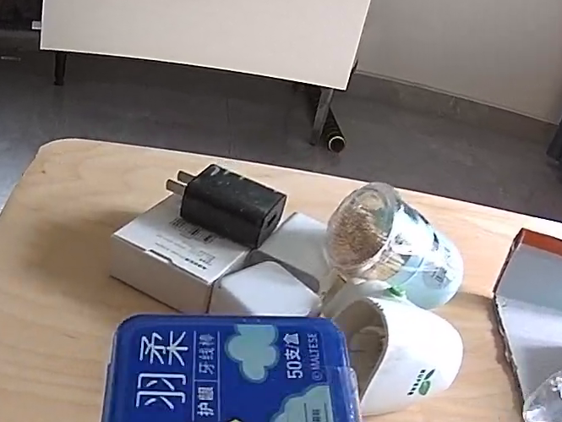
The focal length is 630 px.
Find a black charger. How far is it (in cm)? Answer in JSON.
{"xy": [235, 206], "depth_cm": 31.1}
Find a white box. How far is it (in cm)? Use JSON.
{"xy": [167, 250], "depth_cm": 30.2}
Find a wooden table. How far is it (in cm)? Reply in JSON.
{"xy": [36, 314], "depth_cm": 29.1}
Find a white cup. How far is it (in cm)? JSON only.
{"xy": [408, 352], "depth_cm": 24.8}
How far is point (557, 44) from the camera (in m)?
1.47
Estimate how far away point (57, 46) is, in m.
1.09
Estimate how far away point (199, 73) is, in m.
1.55
